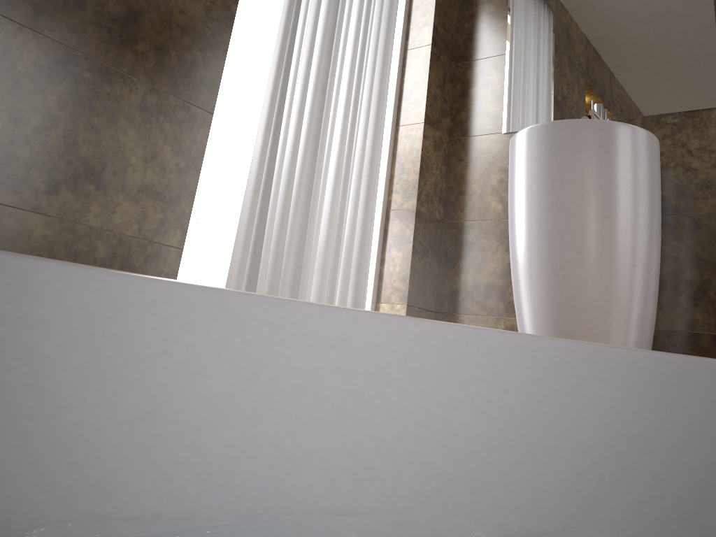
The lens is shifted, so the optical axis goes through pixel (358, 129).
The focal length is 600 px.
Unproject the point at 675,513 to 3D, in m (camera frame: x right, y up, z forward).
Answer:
(0.21, -0.25, 0.40)

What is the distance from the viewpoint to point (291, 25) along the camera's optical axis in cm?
181

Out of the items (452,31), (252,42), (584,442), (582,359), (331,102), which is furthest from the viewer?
(252,42)

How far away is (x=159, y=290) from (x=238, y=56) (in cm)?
275

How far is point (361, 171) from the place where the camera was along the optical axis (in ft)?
6.53

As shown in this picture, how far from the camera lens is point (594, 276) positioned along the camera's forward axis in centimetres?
164

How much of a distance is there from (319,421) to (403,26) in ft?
7.79

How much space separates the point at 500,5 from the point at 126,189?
73.1 inches

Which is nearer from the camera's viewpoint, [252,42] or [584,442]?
[584,442]

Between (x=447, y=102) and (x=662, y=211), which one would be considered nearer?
(x=662, y=211)

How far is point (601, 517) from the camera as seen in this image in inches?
15.4

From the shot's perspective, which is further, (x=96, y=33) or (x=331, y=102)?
(x=331, y=102)

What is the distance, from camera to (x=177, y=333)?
15.5 inches

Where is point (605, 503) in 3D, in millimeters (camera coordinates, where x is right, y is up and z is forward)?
(163, -246, 398)

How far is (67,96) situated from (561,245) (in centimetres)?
132

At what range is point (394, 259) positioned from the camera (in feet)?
7.53

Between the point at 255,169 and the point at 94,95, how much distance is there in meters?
0.46

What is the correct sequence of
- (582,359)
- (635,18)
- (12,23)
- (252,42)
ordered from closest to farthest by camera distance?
(582,359) → (12,23) → (635,18) → (252,42)

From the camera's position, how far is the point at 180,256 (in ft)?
4.81

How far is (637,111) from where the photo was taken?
2.12 metres

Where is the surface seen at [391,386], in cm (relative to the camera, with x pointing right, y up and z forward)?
(2, -18, 43)

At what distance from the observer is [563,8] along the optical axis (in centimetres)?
245

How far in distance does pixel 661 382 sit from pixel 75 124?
1198 mm
